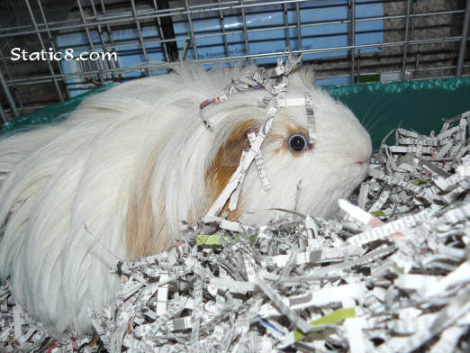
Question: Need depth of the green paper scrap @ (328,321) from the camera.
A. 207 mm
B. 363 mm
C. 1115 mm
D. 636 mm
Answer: A.

